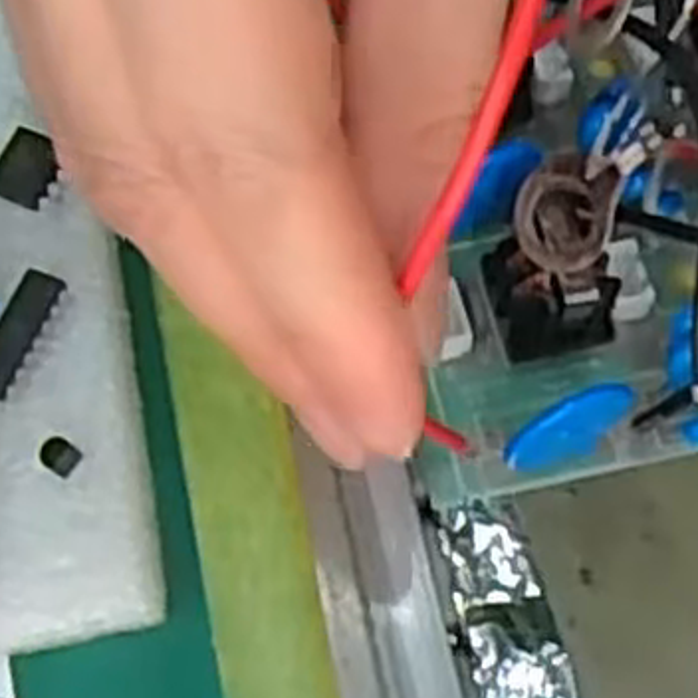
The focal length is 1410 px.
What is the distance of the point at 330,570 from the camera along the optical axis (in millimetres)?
195

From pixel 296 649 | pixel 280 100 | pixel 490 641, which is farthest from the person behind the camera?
pixel 490 641

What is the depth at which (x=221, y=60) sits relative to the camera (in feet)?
0.43

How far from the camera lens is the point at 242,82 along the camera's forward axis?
5.24 inches

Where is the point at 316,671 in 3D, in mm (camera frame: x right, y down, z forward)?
(-4, 41, 186)

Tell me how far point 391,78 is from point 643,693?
0.19 metres

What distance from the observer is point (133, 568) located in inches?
7.35

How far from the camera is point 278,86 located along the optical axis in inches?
5.29

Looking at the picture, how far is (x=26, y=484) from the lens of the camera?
0.622ft

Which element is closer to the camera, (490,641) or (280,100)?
(280,100)

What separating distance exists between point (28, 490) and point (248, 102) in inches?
3.06

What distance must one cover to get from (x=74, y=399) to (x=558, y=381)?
73mm

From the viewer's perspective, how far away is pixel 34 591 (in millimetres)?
185

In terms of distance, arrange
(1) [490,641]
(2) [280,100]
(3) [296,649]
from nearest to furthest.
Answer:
(2) [280,100]
(3) [296,649]
(1) [490,641]

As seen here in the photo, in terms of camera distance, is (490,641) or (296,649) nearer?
(296,649)

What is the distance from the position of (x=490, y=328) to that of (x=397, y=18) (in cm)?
7.3

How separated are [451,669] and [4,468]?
6.7cm

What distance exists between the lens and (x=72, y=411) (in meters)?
0.19

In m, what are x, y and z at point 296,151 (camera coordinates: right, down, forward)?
(-0.005, -0.019, 0.137)

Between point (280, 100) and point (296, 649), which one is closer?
point (280, 100)

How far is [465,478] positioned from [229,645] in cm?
4.5

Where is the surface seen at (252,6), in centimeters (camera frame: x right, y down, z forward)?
(-0.9, -3.2, 13.1)

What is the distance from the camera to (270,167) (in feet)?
0.45
